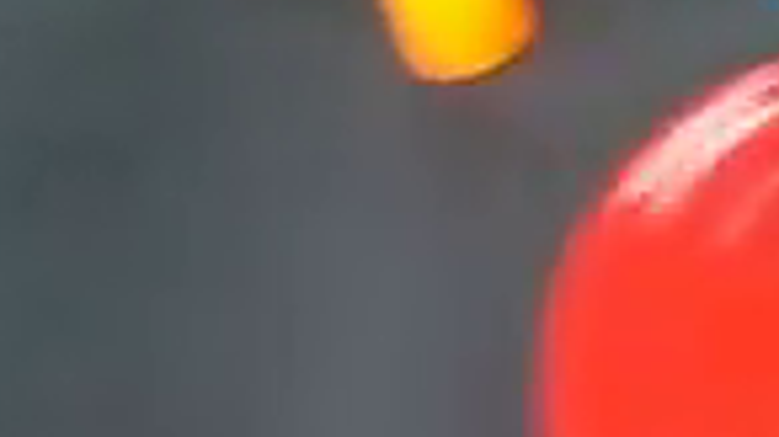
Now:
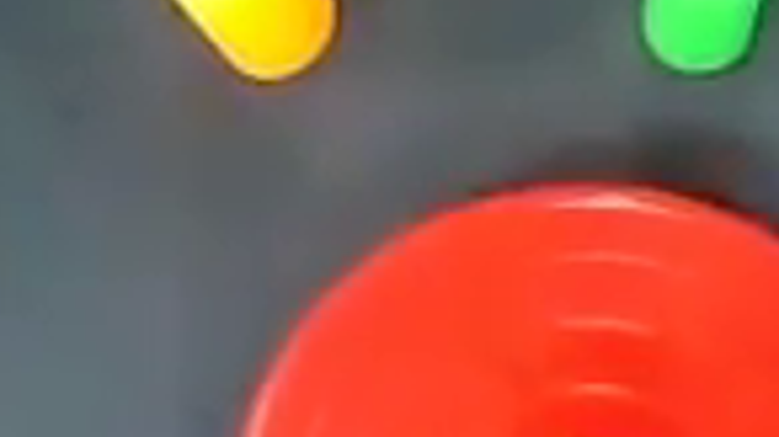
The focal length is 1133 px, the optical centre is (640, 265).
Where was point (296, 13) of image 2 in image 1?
out of view
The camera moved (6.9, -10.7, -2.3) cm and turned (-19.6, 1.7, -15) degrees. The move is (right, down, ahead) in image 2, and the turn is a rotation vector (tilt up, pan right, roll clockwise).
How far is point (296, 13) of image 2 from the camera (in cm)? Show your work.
Same point in image 1: out of view, so can't triangulate
Depth by eye ≈ 25.7 cm
